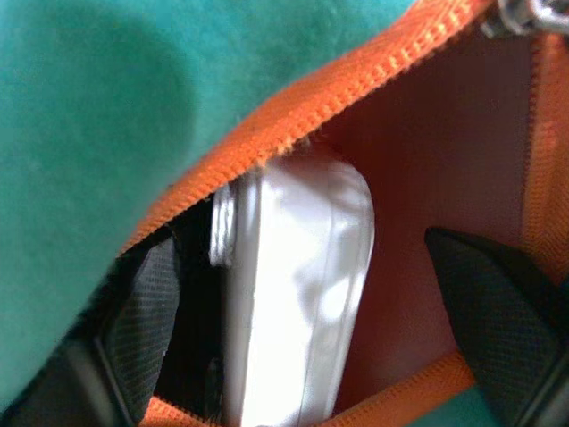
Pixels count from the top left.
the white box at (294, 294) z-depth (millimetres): 72
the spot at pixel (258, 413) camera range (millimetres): 77
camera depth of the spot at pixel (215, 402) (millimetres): 85
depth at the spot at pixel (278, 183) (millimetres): 66
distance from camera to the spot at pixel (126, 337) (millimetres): 61
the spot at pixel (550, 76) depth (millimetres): 63
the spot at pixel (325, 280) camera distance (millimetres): 73
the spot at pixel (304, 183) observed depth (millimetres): 68
